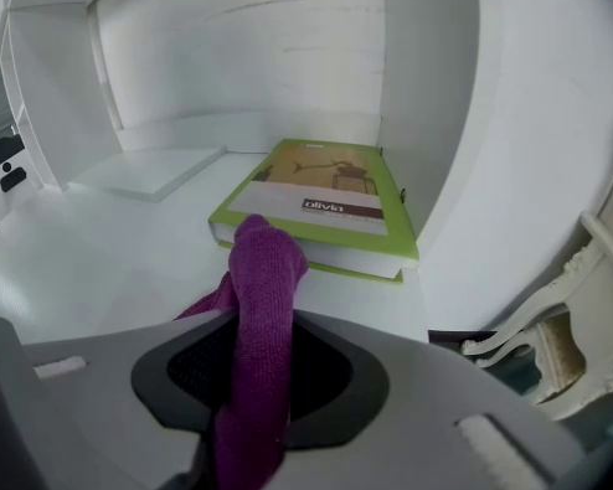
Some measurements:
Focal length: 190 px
- How do the spot at pixel [138, 86] and the green book at pixel [324, 207] compare, which is closer to the camera?
= green book at pixel [324, 207]
- Pick the farther one: the spot at pixel [212, 319] or the tabletop at pixel [97, 259].
= tabletop at pixel [97, 259]
- How far back from the lens is the spot at pixel [108, 171] (cm)?
= 25.0
- Of the spot at pixel [219, 335] and the spot at pixel [403, 256], which lies nearer to the camera?
= spot at pixel [219, 335]
- Kindly provide the distance between the cloth at pixel [256, 354] and the tabletop at pixel [97, 259]. [cm]
= 20.4
